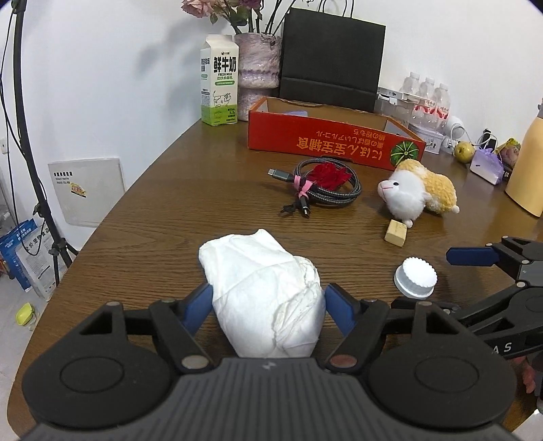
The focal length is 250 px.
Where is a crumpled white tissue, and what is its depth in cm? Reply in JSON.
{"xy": [265, 291], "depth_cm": 13.9}
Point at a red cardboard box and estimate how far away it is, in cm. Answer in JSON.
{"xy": [334, 142], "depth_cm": 40.3}
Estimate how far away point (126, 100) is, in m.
0.653
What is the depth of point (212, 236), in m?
0.232
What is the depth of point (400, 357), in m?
0.056
